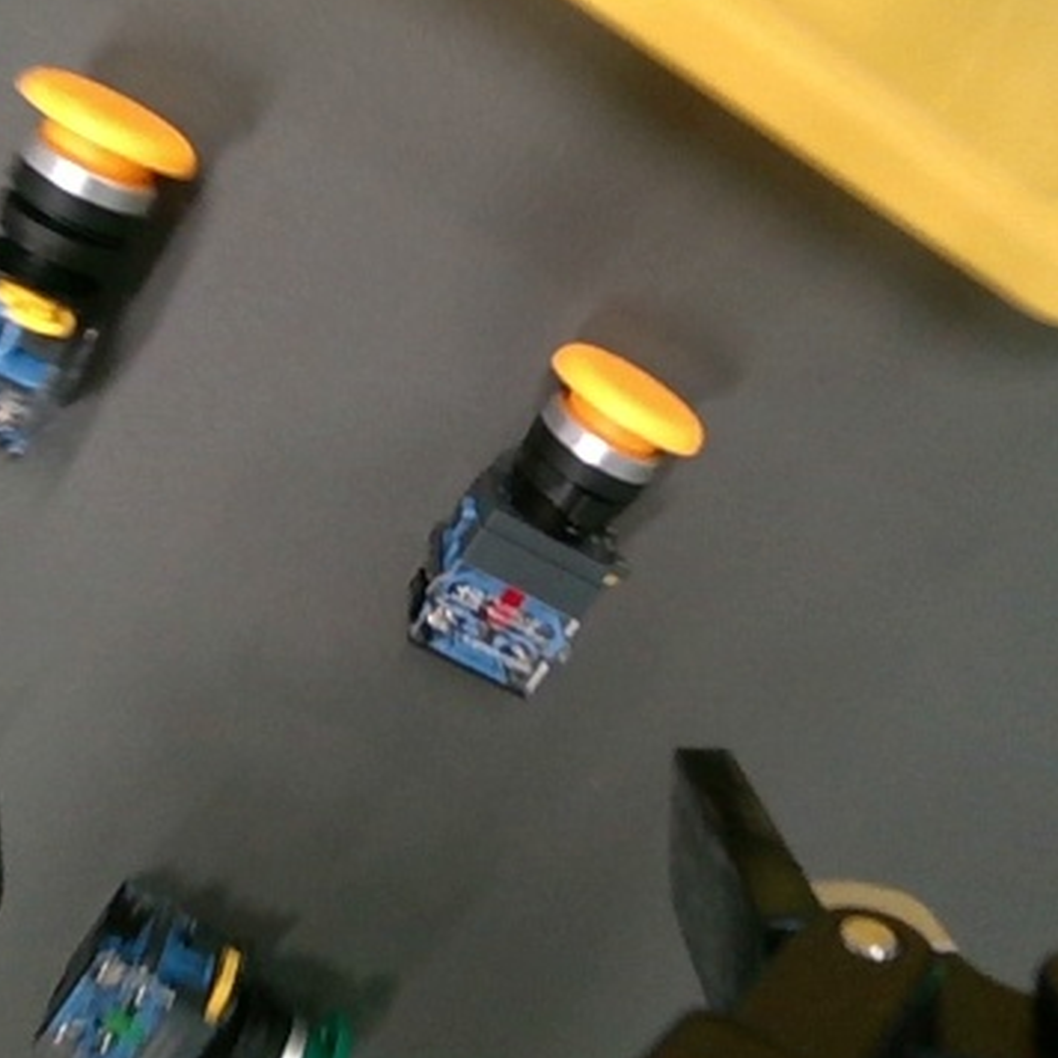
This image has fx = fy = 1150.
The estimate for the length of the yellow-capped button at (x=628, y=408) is 1.5 in.
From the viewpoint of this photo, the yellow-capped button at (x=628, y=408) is 9.9 in away.
